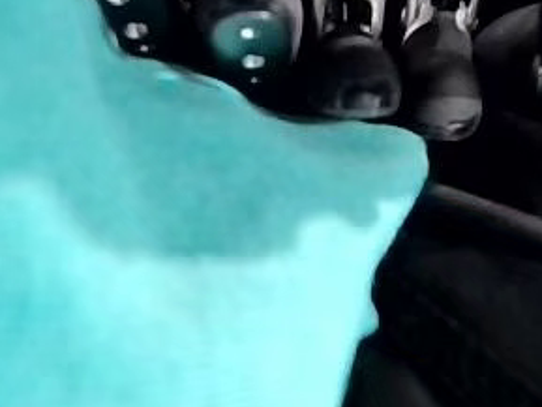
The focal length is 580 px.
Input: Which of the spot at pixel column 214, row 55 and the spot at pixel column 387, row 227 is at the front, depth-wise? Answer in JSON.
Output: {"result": "spot at pixel column 387, row 227"}
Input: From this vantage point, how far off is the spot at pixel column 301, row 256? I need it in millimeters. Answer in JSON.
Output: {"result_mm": 71}
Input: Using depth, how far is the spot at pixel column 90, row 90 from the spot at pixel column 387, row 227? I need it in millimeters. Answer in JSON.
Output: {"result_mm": 40}
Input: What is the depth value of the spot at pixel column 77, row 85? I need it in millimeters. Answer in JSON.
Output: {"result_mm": 67}
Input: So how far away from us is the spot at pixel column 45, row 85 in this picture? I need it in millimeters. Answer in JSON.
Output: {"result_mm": 64}
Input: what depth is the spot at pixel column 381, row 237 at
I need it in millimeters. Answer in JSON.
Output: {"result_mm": 75}
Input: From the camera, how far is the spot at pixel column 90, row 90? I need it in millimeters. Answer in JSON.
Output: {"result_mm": 68}
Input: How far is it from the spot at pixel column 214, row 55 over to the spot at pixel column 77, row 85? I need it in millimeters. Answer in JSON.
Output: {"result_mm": 36}
